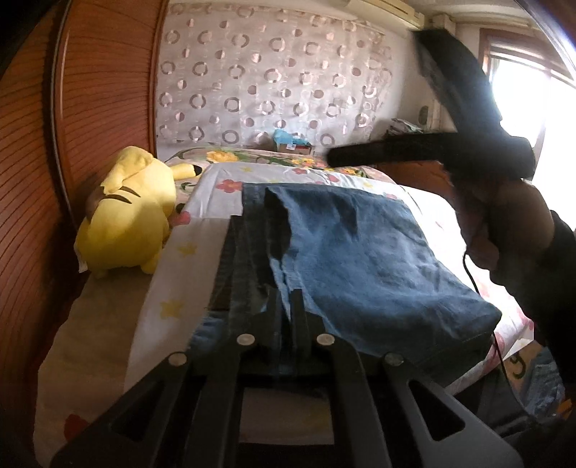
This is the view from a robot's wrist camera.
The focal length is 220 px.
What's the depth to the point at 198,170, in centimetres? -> 73.2 centimetres
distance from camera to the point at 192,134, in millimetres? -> 1762 millimetres
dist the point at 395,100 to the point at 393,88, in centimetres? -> 14.3 centimetres
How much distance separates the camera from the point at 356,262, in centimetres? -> 22.5 centimetres
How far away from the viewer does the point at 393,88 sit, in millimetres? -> 1698 millimetres
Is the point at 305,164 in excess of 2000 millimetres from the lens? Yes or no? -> No
